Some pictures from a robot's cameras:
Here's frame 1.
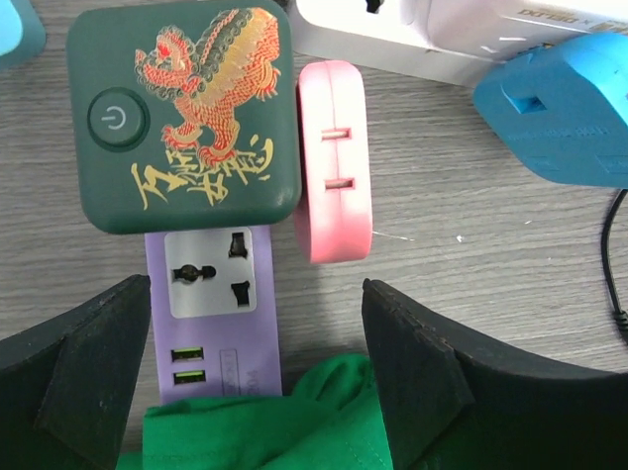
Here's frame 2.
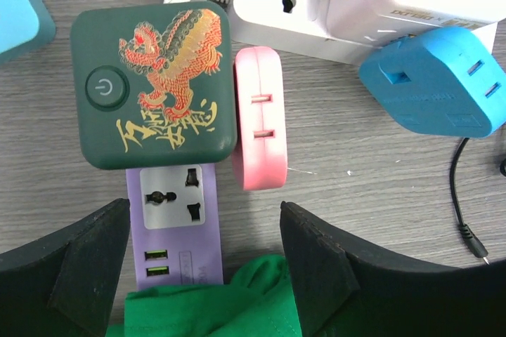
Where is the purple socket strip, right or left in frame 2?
left
